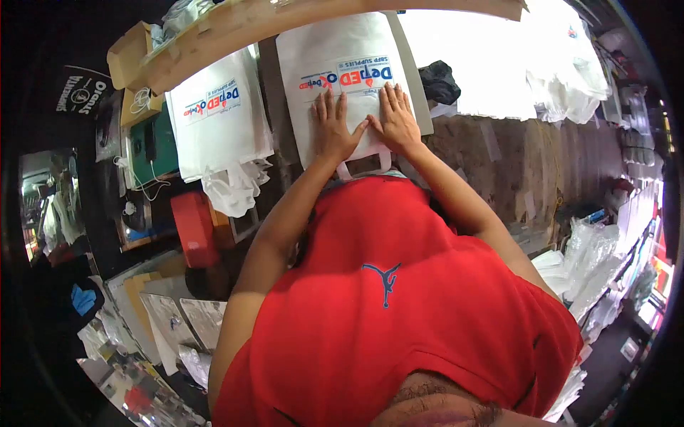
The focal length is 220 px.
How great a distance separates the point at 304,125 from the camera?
49.3cm

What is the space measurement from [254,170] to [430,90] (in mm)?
603

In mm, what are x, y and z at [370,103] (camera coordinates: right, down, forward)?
(65, -249, 477)

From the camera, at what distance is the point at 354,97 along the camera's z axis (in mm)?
474

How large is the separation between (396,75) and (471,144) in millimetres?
1149

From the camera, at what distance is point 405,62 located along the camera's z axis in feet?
1.460

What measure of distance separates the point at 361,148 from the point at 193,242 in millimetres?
964

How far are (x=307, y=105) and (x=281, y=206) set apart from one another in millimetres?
260

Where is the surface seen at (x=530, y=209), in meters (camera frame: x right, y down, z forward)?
(1.560, 0.007, 1.338)

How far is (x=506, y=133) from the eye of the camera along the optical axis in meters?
1.254

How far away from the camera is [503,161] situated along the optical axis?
1.310m

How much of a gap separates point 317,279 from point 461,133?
145.8 centimetres

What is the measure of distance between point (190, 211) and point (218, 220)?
6.30 inches

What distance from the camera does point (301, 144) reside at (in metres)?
0.509

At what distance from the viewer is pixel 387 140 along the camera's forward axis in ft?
1.556

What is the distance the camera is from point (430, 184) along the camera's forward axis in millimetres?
434

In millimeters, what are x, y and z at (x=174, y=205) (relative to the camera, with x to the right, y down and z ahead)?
(-887, -17, 911)

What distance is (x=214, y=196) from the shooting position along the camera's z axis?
2.008ft
